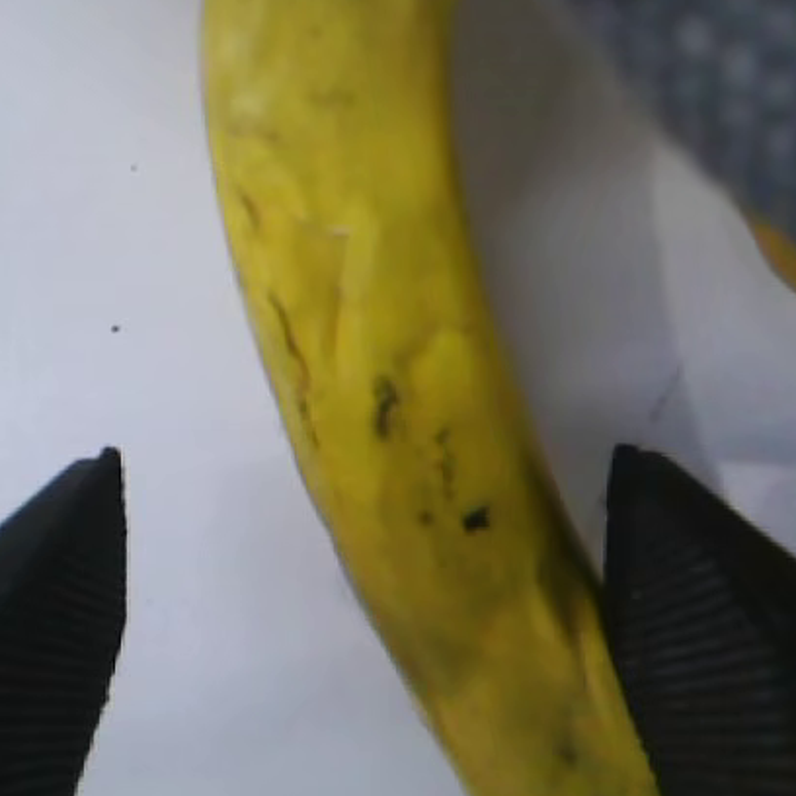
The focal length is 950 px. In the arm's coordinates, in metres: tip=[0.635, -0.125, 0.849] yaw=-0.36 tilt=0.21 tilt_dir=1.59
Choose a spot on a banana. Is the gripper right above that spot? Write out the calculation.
Banana: pixel (514, 662)
Going straight down, the gripper lands at: (360, 514)
Gap right in the picture: about 0.018 m
Gap up in the picture: about -0.011 m
Picture right, in the arm's axes = (cos(yaw), sin(yaw)) = (cos(-0.36), sin(-0.36)) = (0.936, -0.352)
Picture up, in the arm's axes = (-sin(yaw), cos(yaw)) = (0.352, 0.936)
Move = gap right * picture right + gap up * picture up = 0.018 * (0.936, -0.352) + (-0.011) * (0.352, 0.936) = (0.013, -0.017) m
Target = tip + move = (0.635, -0.125) + (0.013, -0.017) = (0.648, -0.142) m
Distance to move = sqrt(0.013^2 + (-0.017)^2) = 0.021 m
Lined up (within 0.02 m)? 0.021 >= 0.02, so no
